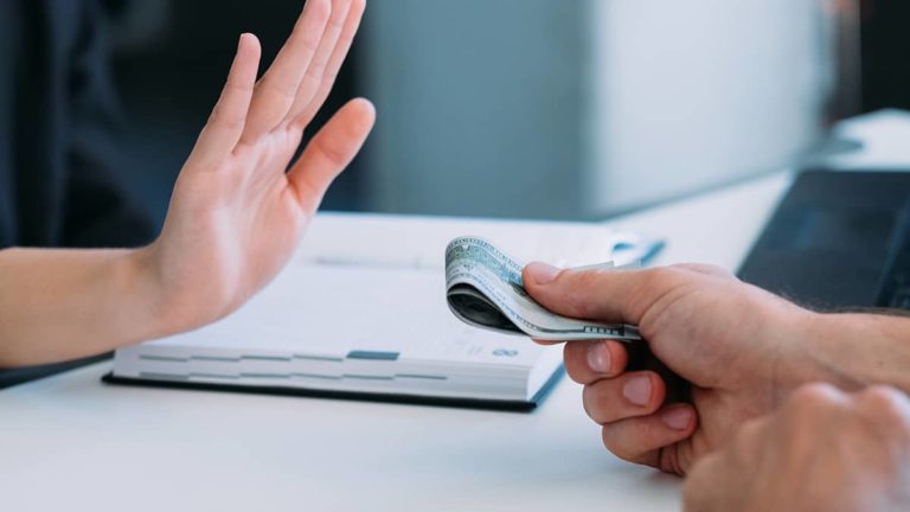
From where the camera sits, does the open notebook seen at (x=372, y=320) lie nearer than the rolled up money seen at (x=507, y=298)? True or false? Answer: false
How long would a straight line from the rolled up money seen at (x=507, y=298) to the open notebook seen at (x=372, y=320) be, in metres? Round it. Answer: around 0.18 m
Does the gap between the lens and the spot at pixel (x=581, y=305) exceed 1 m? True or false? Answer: false
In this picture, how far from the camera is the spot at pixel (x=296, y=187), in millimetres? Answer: around 974 mm
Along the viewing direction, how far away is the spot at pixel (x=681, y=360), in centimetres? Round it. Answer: around 77 cm
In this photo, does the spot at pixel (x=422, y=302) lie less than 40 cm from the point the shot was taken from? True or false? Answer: false
